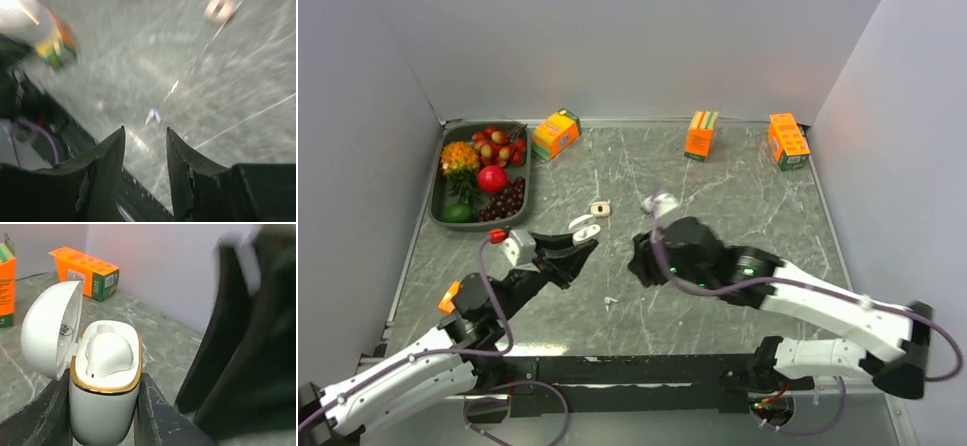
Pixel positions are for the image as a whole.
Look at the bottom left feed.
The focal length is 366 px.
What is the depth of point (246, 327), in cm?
23.4
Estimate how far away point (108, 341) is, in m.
0.12
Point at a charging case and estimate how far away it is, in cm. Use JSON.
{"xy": [102, 404], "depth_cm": 11.0}
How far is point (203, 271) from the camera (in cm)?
82.1
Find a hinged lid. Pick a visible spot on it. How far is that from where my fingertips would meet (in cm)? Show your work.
Where the fingertips would meet: pixel (108, 380), depth ≈ 14.9 cm
Hinged lid: pixel (52, 329), depth ≈ 10.7 cm
Ahead = object depth - fingertip depth = 10.7 - 14.9 = -4.2 cm
Right of the fingertips ≈ -1.5 cm
Down from the fingertips ≈ -2.0 cm
Total distance = sqrt(ahead^2 + right^2 + down^2) = sqrt((-4.2)^2 + (-1.5)^2 + (-2.0)^2) = 4.9 cm
